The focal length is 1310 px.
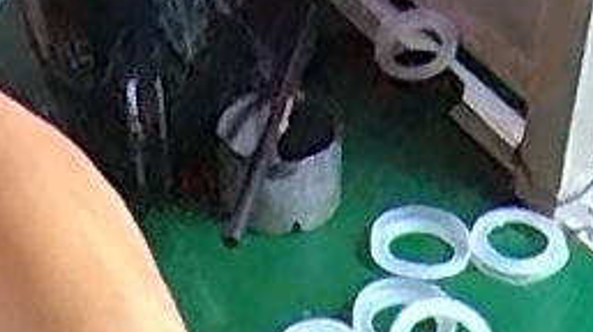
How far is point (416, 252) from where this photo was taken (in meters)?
0.794

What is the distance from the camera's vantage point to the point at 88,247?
1.323ft

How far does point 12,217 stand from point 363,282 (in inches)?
15.32

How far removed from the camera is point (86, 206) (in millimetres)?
416

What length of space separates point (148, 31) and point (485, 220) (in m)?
0.230

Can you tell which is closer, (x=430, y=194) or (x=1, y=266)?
(x=1, y=266)

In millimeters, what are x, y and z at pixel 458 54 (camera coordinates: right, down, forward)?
(115, -80, 933)

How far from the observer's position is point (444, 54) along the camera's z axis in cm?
90.9

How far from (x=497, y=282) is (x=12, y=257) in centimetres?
43.6

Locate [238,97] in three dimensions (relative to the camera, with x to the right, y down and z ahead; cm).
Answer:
(-3.5, -4.1, 80.6)

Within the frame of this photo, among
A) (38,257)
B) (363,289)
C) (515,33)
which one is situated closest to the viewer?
(38,257)

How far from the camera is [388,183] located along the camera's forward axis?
82.7 centimetres

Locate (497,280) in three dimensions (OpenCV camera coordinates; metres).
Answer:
(0.121, 0.069, 0.781)

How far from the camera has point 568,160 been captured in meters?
0.760

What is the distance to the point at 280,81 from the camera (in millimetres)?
797

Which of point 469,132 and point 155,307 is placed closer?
point 155,307

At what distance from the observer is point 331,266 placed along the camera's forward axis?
0.775m

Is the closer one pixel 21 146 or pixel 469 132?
pixel 21 146

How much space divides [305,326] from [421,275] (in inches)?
3.65

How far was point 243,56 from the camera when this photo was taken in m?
0.801

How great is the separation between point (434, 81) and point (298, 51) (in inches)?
5.53

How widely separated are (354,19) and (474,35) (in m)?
0.106

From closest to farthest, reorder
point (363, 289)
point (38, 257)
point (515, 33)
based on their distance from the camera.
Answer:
1. point (38, 257)
2. point (363, 289)
3. point (515, 33)
